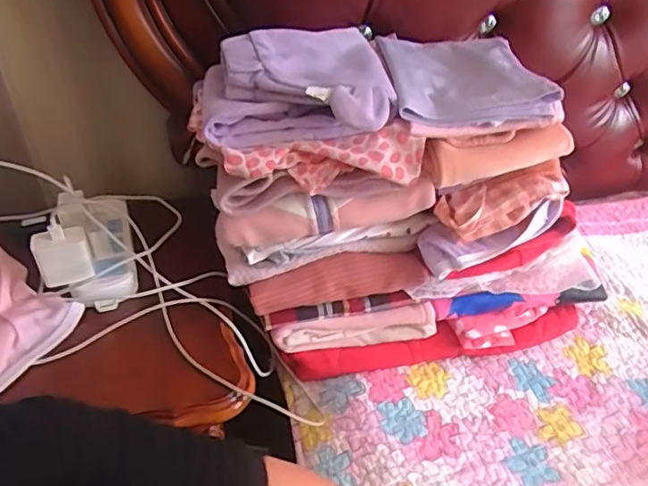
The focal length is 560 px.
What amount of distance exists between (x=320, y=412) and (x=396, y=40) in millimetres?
446

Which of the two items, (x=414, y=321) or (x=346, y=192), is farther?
(x=414, y=321)

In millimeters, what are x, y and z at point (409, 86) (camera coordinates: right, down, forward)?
(85, -155, 563)

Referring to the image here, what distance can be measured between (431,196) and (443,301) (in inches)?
5.23

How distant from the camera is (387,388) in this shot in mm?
637

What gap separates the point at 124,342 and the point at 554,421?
0.480 metres

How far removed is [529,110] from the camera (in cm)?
53.8

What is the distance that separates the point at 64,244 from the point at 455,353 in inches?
17.83

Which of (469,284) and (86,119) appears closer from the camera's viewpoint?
(469,284)

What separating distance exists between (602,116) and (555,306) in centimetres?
34.6

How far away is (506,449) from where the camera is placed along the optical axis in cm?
59.2

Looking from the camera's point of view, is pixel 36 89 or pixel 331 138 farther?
pixel 36 89

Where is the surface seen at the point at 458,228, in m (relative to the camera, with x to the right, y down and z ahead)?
(0.140, -0.015, 0.584)

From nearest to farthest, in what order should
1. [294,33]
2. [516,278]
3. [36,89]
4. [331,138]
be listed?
1. [331,138]
2. [294,33]
3. [516,278]
4. [36,89]

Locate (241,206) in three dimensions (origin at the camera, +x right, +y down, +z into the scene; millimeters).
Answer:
(-82, -36, 563)

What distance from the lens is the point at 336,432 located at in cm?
60.6

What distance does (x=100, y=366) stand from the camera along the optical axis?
0.577 meters

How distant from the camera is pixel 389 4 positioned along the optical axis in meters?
0.682

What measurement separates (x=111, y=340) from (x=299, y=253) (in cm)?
21.6

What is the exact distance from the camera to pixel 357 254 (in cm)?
62.7

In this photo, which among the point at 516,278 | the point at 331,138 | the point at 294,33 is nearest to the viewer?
the point at 331,138

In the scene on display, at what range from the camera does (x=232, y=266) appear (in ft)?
2.034

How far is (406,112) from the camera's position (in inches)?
21.13
